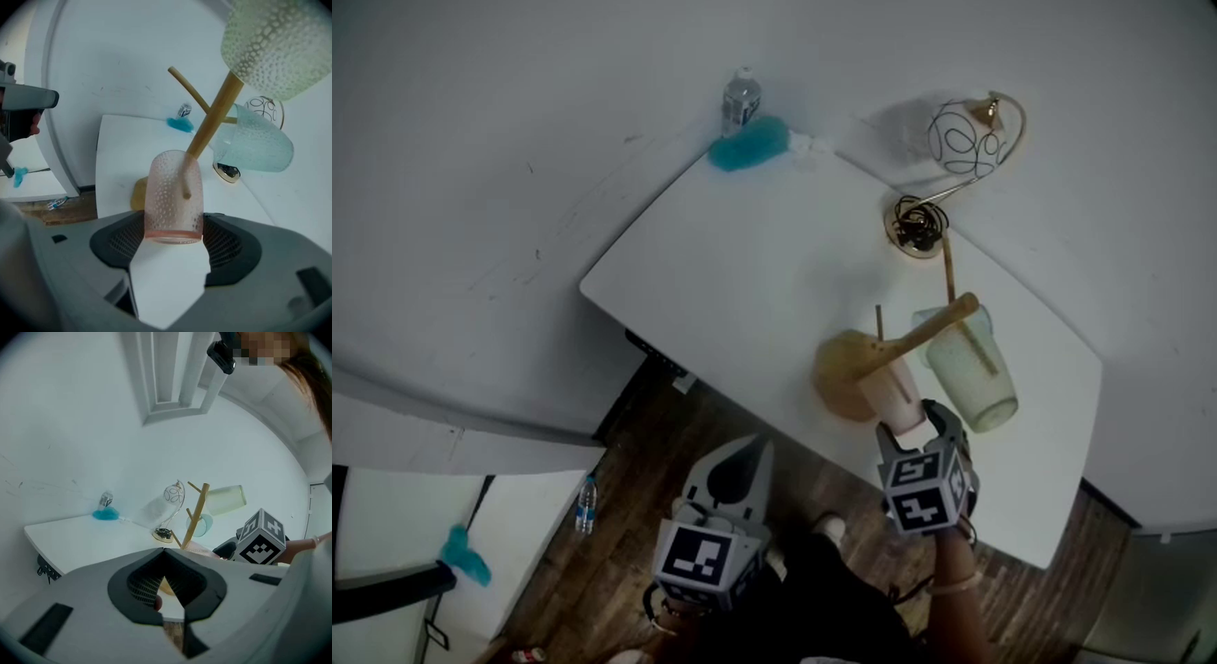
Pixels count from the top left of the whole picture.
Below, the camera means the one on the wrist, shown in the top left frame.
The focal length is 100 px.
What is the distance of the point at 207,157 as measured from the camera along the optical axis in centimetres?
48.1

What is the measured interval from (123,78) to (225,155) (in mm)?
570

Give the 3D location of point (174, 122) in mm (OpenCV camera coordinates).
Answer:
(55, -280, 598)

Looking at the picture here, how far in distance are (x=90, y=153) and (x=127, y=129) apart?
0.383 meters

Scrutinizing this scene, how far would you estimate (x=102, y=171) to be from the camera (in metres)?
0.238

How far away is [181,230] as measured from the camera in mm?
69

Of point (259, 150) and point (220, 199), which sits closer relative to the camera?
point (259, 150)

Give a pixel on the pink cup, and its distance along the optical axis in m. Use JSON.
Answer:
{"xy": [172, 194], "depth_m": 0.083}

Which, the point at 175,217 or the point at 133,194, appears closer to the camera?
the point at 175,217

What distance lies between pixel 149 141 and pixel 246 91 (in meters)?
0.568

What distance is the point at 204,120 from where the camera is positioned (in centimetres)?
10.6

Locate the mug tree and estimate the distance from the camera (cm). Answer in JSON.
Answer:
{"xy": [215, 120], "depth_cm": 9.6}

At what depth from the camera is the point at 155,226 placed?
7.6 centimetres

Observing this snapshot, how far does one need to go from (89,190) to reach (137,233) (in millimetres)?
1031

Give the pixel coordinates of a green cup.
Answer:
[283, 45]

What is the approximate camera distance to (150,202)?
0.292 ft

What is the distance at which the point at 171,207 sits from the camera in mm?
78

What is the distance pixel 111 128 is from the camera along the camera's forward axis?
0.382 metres

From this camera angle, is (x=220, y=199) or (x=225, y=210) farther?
(x=220, y=199)

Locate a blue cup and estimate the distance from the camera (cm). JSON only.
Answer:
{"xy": [256, 145], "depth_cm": 7.6}

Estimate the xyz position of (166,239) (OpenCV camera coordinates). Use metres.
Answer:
(-0.001, 0.064, 0.075)
